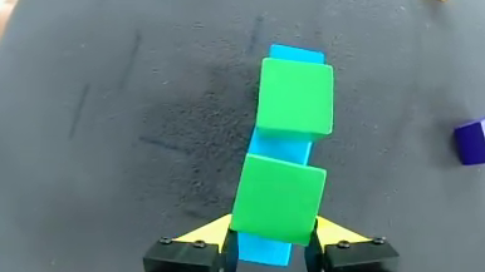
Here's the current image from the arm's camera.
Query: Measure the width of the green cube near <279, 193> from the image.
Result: approx. 1.2 inches
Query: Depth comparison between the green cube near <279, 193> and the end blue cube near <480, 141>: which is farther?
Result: the end blue cube
